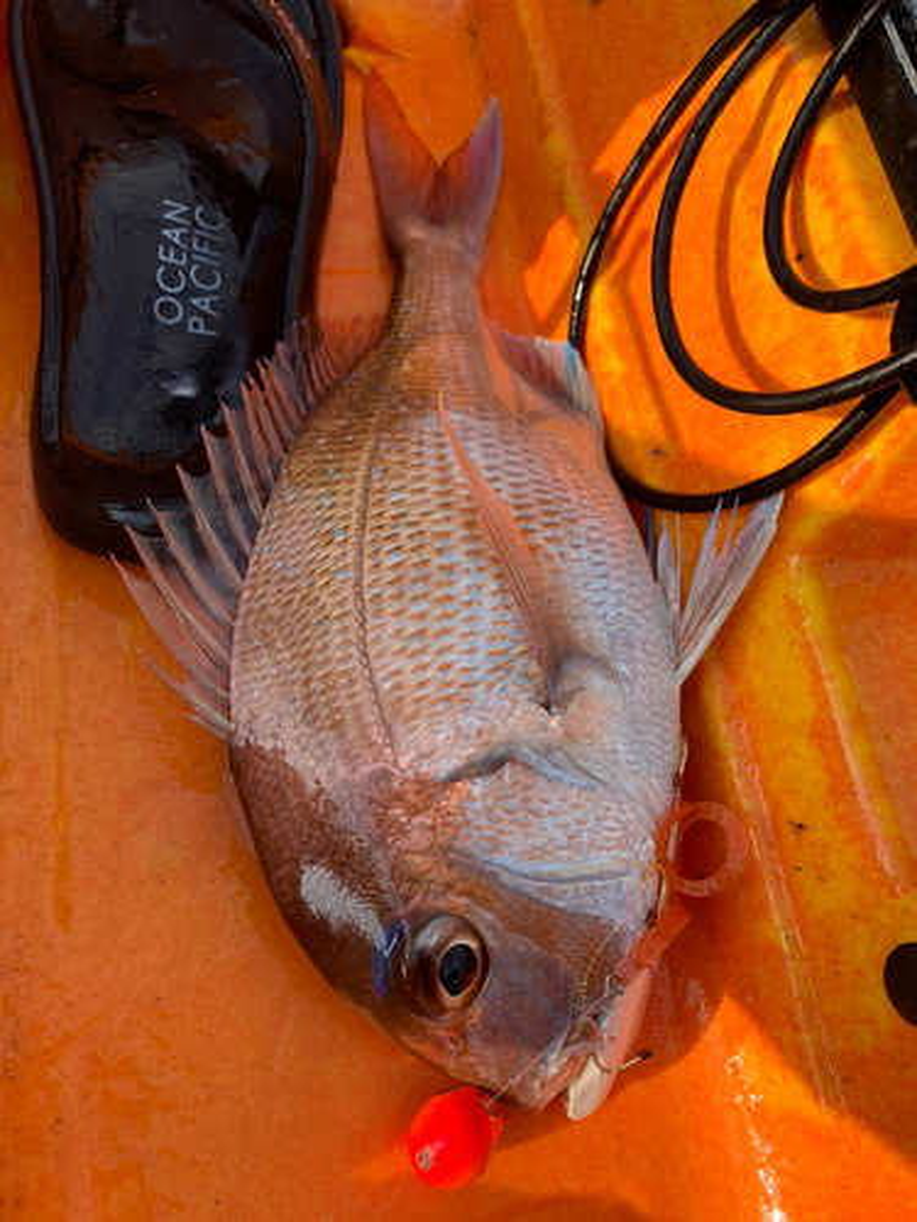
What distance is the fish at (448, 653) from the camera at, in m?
approximately 0.285 m

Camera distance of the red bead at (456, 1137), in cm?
approximately 27.7 cm

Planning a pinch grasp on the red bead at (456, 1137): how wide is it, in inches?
approximately 1.0 in

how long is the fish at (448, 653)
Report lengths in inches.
approximately 12.4 in

